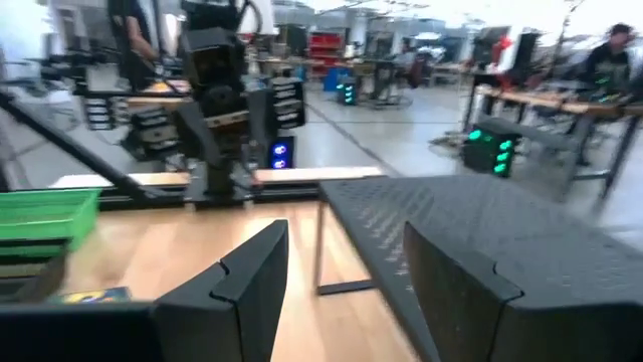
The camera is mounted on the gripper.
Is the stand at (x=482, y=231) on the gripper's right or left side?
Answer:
right
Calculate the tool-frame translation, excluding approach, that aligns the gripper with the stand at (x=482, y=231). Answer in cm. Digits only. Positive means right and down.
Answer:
[12.9, 8.5]
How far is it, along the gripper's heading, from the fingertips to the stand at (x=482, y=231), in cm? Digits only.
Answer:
15.0
